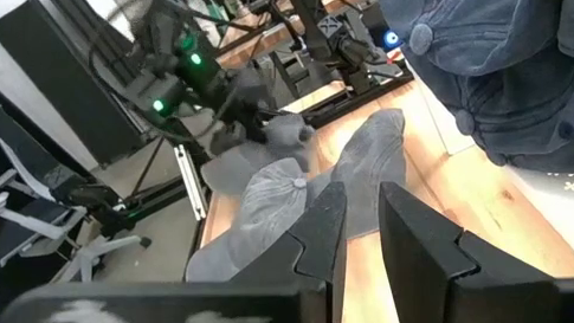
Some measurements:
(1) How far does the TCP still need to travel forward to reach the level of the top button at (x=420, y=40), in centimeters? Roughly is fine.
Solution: 13 cm
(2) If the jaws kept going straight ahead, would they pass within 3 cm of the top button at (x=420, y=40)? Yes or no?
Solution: no
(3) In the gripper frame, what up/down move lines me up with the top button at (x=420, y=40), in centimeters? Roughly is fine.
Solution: up by 3 cm
